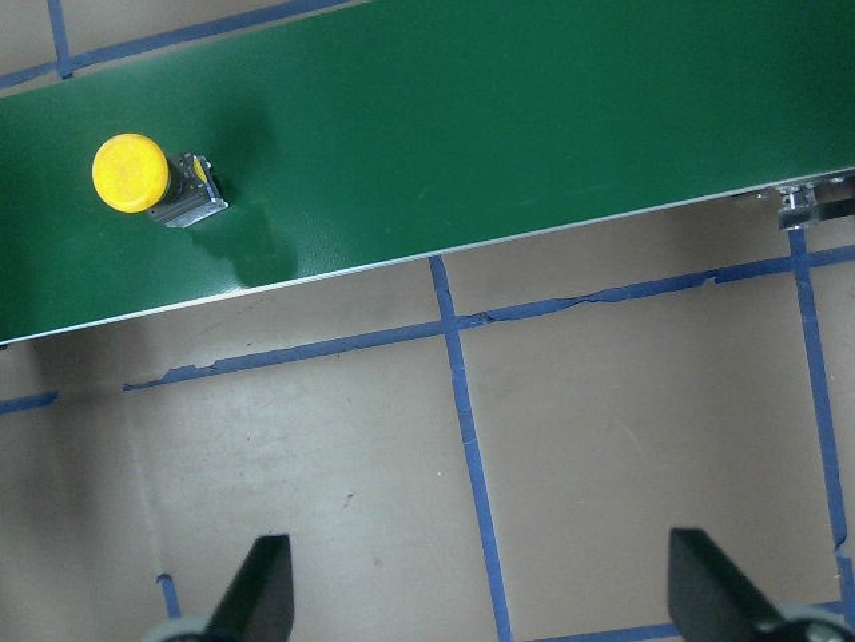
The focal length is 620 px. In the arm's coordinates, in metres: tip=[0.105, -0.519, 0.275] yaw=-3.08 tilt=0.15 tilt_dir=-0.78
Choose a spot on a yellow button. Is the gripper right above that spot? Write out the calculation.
Yellow button: at (128, 166)
Where the gripper would land: (489, 401)
Error right in the picture ≈ -0.170 m
Error up in the picture ≈ 0.137 m
Picture right, in the arm's axes = (cos(yaw), sin(yaw)) = (cos(-3.08), sin(-3.08)) = (-0.998, -0.062)
Picture up, in the arm's axes = (-sin(yaw), cos(yaw)) = (0.062, -0.998)
Move = error right · picture right + error up · picture up = -0.170 · (-0.998, -0.062) + 0.137 · (0.062, -0.998) = (0.178, -0.126) m
Goal = tip + move = (0.105, -0.519) + (0.178, -0.126) = (0.283, -0.645) m
Length of the move = √(0.178² + (-0.126)²) = 0.218 m
Lined up (within 0.02 m)? 0.218 ≥ 0.02, so no
